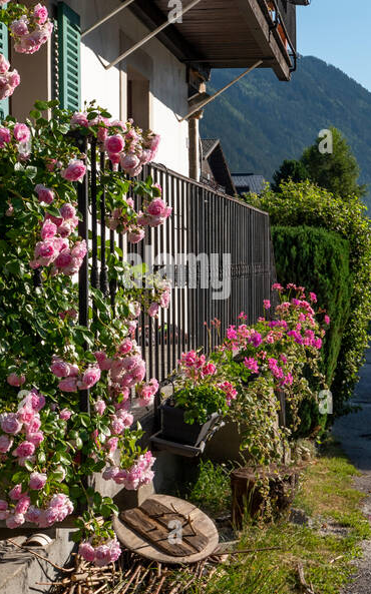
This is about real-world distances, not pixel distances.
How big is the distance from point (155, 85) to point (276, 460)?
12.6 feet

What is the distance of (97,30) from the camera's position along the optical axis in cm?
775

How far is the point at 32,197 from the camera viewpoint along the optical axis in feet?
10.4

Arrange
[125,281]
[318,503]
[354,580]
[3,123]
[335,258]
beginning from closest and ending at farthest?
1. [3,123]
2. [125,281]
3. [354,580]
4. [318,503]
5. [335,258]

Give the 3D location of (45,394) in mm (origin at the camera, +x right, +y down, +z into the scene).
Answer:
(-468, 326, 3249)

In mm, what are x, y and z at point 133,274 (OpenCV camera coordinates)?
(-221, -94, 4173)

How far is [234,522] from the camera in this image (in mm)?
7606

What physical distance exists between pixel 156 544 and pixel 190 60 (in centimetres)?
656

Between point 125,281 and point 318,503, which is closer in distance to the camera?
point 125,281

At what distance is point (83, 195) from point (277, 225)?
32.6ft

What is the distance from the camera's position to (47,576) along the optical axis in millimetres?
5632

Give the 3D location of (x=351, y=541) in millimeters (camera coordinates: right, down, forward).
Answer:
(1335, 1970, 7821)

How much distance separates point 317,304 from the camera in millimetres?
12464

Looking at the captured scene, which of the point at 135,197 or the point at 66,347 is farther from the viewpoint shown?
the point at 135,197

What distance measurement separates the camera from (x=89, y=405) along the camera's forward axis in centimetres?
353

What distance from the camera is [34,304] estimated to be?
325 centimetres

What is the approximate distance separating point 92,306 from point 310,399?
8.67 metres

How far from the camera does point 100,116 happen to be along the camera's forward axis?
148 inches

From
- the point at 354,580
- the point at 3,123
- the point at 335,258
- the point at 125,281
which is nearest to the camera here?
the point at 3,123

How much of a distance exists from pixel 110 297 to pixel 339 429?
11266 millimetres

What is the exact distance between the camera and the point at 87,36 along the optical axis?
750cm

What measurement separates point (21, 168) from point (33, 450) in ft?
2.95

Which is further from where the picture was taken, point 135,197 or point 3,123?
point 135,197
